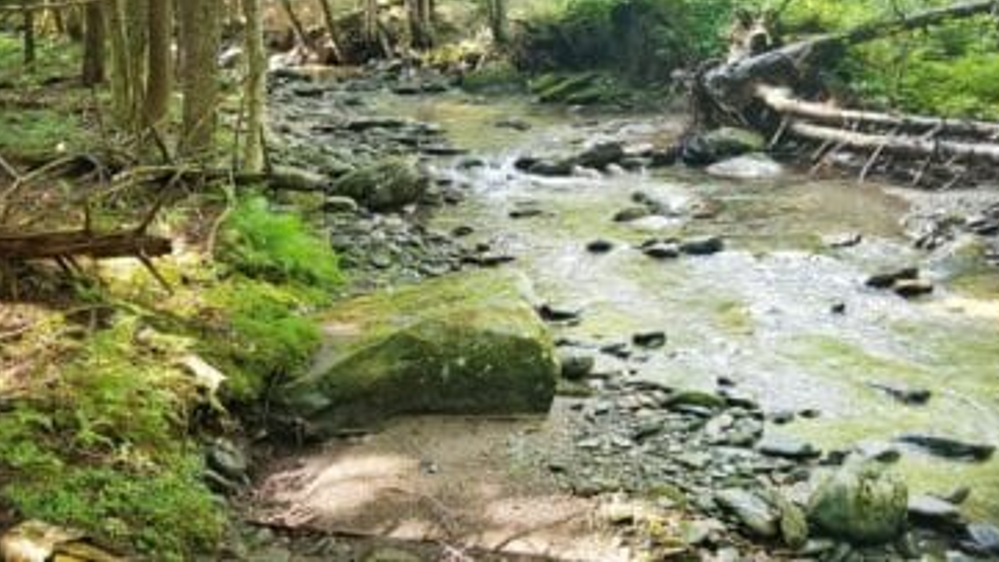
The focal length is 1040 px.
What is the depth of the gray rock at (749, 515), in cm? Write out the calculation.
Edge pixels: (723, 488), (776, 535)
Physical span ≈ 37.6 cm
Apparent span = √((776 − 723)² + (535 − 488)²) = 71 px
Depth = focal length × physical span ÷ apparent span = 1040 × 37.6 ÷ 71 = 550.8 cm
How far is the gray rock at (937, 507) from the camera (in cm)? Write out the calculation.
Edge pixels: (907, 505), (961, 516)
Physical span ≈ 29.9 cm
Apparent span = √((961 − 907)² + (516 − 505)²) = 55 px
Depth = focal length × physical span ÷ apparent span = 1040 × 29.9 ÷ 55 = 565.4 cm
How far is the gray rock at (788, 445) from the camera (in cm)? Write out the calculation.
Edge pixels: (756, 443), (820, 453)
Physical span ≈ 40.0 cm
Apparent span = √((820 − 756)² + (453 − 443)²) = 65 px
Depth = focal length × physical span ÷ apparent span = 1040 × 40.0 ÷ 65 = 640.0 cm
